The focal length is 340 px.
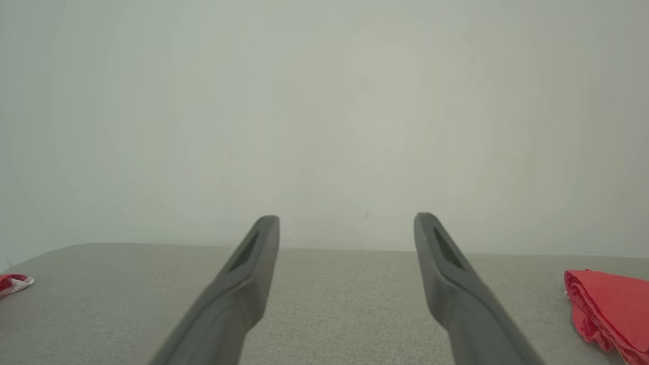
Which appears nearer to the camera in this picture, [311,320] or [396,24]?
[311,320]

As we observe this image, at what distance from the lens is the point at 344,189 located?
630 millimetres

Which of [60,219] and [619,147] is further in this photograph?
[60,219]

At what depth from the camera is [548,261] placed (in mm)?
394

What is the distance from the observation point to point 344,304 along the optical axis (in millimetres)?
349

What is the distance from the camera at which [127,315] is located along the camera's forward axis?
14.92 inches

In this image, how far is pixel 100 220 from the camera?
833 millimetres

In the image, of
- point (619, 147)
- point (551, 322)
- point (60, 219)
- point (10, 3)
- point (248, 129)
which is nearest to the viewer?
point (551, 322)

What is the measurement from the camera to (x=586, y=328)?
264 millimetres

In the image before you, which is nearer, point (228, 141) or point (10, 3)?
point (228, 141)

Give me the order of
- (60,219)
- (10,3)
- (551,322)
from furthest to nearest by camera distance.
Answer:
(60,219) > (10,3) > (551,322)

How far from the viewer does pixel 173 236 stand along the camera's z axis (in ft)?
2.55

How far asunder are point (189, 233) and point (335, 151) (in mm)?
382

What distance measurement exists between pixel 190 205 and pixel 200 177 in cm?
7.2

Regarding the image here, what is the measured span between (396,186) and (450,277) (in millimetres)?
528

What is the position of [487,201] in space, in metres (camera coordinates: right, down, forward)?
(0.277, 0.031, 0.555)

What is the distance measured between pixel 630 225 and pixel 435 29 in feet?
1.46

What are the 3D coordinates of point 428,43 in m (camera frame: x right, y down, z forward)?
(0.160, -0.214, 0.531)

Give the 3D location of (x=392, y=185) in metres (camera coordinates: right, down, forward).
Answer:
(0.121, 0.005, 0.600)

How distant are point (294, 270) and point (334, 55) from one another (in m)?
0.36

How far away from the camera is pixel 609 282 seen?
28.8cm

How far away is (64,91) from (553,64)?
924 millimetres

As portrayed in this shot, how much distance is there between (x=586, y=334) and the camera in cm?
25.9
